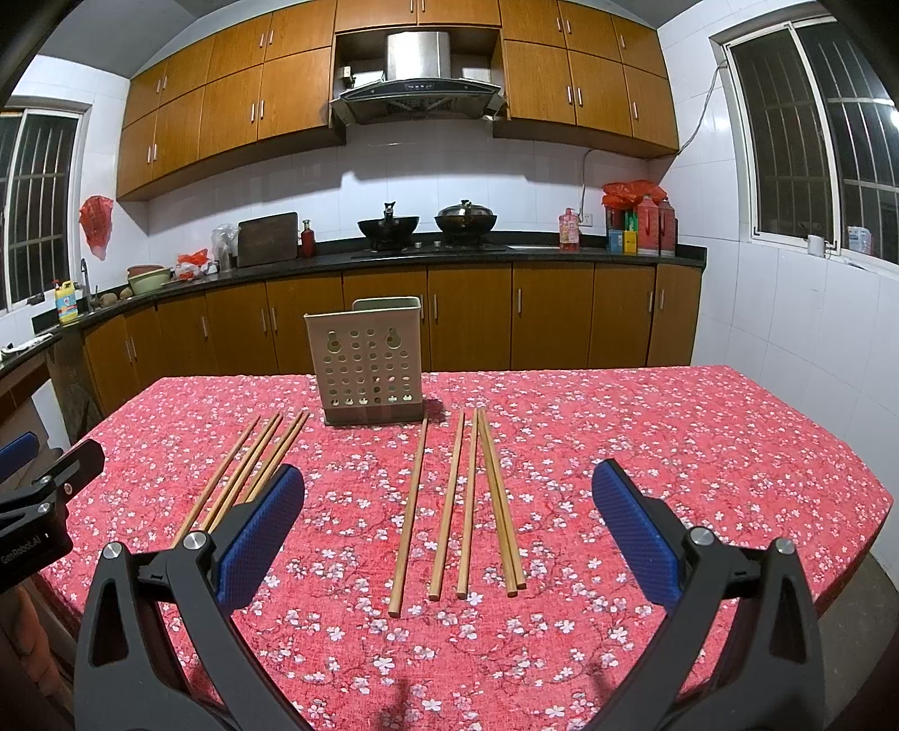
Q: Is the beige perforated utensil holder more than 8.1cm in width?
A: Yes.
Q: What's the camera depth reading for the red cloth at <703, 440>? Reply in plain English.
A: The distance between the lens and the red cloth at <703, 440> is 34.4cm.
